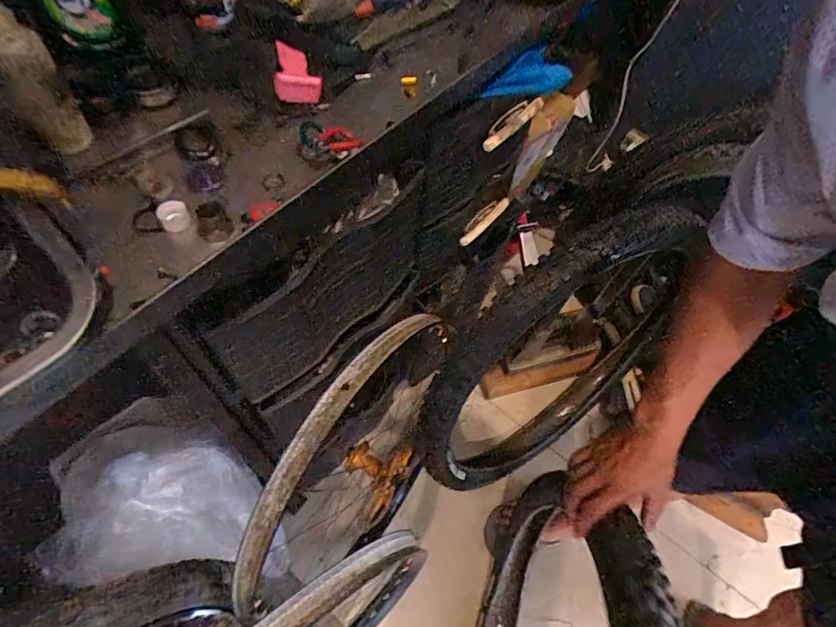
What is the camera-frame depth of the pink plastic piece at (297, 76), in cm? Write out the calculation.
Edges: (288, 45), (288, 103)
Physical size across the view ≈ 6.1 cm
Size in pixels = 103 - 45 = 58 px
Focal length ≈ 460 px
Depth = focal length × physical size / size in pixels = 460 × 6.1 / 58 = 48.4 cm
